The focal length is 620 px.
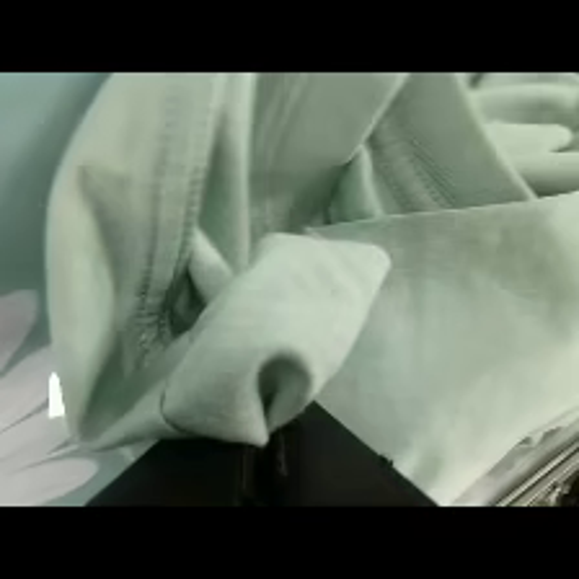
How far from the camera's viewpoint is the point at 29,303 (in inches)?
6.01

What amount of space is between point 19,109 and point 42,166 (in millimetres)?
13

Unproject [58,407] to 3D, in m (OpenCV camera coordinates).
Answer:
(-0.058, 0.029, 0.169)

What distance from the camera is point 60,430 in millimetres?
172

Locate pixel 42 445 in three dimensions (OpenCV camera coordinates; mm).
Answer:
(-62, 40, 170)

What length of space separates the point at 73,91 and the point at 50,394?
3.07 inches

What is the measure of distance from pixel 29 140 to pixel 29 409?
0.070 m

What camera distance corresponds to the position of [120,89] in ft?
0.447

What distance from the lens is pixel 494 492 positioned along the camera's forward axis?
44.6cm

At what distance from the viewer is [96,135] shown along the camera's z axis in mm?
137

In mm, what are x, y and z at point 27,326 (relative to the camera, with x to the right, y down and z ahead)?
(-60, 7, 154)

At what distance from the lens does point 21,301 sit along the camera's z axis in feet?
0.495

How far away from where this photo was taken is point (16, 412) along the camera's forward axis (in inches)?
6.33

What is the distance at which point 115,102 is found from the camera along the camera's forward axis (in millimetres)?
137

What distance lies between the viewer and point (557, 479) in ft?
1.707

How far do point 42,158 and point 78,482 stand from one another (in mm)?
96

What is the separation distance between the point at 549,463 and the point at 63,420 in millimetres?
444
